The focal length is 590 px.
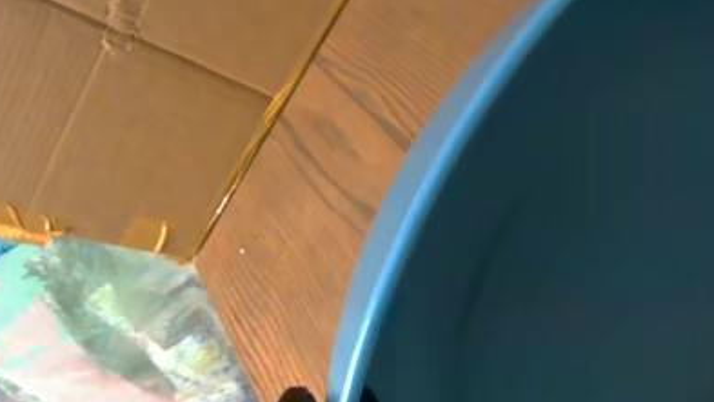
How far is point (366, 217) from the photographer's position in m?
0.49

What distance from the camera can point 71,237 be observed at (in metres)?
0.58

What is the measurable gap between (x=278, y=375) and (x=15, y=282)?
294mm

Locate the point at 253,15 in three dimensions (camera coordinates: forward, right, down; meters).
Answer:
(0.547, -0.097, -0.173)

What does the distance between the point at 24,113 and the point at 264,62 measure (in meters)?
0.22

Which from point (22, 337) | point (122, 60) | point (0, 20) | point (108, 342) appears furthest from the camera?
point (108, 342)

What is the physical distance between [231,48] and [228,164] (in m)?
0.13

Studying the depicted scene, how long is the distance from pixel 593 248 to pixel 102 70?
1.576 ft

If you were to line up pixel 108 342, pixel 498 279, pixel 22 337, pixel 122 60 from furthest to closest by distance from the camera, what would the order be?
pixel 108 342 > pixel 22 337 > pixel 122 60 > pixel 498 279

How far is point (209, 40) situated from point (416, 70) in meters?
0.20

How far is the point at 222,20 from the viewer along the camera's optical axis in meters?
0.54

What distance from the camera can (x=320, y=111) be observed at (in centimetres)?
56.4

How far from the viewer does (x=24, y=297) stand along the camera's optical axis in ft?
1.95

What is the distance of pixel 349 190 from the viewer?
20.02 inches

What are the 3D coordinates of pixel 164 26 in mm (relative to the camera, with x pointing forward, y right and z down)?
(512, -170, -153)

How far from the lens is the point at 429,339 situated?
11.4 centimetres

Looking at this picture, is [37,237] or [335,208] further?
[37,237]

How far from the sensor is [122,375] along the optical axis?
729 millimetres

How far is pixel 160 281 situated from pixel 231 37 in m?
0.30

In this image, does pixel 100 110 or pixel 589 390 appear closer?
pixel 589 390

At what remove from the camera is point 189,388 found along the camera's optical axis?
80.4cm

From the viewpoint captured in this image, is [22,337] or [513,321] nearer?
[513,321]

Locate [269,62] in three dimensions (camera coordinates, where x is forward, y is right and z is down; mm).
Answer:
(584, -87, -137)
